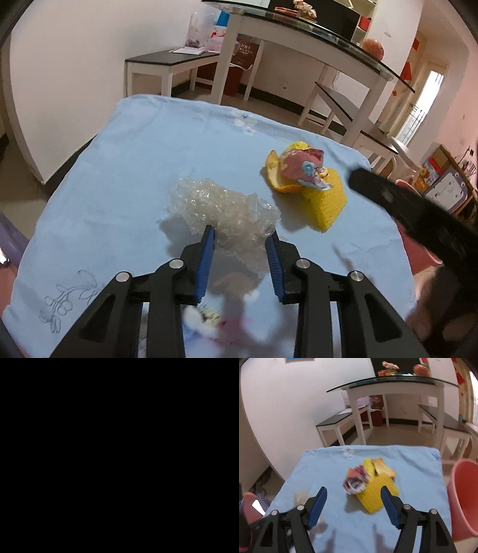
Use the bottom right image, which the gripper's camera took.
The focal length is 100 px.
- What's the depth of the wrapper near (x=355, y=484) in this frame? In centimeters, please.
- 17.6 centimeters, roughly.
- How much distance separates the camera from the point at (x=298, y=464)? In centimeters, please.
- Close to 35.5 centimeters.
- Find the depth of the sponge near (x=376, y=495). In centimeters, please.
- That's 17.4 centimeters.
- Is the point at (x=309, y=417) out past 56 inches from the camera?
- nope
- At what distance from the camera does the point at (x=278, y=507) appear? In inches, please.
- Roughly 7.9 inches from the viewpoint.
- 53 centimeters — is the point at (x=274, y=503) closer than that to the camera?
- yep
